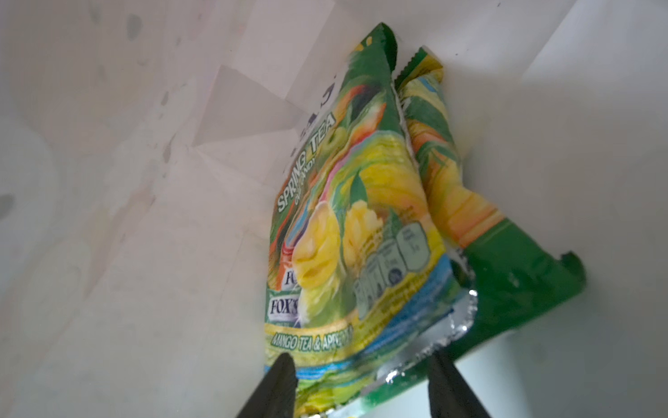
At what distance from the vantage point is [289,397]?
0.295 ft

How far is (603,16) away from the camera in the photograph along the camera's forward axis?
104 millimetres

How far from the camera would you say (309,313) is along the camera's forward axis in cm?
13.8

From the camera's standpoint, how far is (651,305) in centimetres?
9.2

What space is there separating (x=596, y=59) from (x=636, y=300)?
8.4cm

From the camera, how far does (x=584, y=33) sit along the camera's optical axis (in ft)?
0.36

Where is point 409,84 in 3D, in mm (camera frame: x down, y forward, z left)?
(-60, 149, -39)

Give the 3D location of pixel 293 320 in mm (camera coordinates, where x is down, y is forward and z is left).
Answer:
(50, 150, 19)

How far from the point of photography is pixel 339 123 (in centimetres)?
14.6

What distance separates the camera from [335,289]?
4.79 inches

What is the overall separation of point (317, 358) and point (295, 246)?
0.05 m

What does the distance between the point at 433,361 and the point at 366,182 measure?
6.0 cm

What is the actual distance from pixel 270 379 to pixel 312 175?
0.09m

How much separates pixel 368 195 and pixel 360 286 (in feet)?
0.10

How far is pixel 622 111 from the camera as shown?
9.9 centimetres

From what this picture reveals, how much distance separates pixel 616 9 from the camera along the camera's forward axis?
0.10 meters

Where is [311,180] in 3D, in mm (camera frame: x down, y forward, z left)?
(-14, 157, 11)
